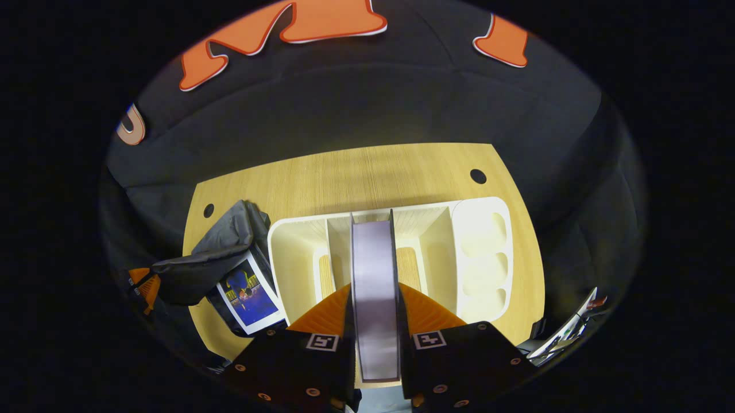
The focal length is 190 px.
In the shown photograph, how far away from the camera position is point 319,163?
1.589 ft

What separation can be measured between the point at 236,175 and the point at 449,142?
71.1cm

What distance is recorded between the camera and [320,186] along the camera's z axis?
0.461 metres

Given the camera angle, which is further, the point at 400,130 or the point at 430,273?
the point at 400,130

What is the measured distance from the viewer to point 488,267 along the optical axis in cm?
21.6

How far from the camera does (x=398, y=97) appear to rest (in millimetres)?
316

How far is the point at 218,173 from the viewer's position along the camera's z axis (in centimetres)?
42.6

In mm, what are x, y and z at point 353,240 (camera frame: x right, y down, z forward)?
(-12, 26, 144)

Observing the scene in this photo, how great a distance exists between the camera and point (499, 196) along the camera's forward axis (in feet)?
1.394

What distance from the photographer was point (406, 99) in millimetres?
323

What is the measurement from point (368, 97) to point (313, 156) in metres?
0.255

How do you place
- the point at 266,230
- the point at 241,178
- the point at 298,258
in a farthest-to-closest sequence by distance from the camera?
the point at 241,178 > the point at 266,230 > the point at 298,258

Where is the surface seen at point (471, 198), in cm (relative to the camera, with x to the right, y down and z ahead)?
(27.1, -3.9, 42.9)

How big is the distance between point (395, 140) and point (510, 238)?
0.404 m

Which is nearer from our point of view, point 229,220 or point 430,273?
point 430,273

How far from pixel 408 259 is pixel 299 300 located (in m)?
0.236

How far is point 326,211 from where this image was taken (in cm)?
43.0

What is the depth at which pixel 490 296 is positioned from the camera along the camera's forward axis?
201mm

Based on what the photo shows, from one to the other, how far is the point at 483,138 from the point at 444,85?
30.3cm

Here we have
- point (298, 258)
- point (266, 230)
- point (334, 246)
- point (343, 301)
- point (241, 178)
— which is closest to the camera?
point (343, 301)

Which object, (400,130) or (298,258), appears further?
(400,130)

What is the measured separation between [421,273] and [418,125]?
0.406 m

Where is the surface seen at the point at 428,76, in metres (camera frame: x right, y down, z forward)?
(0.119, -0.302, 0.254)
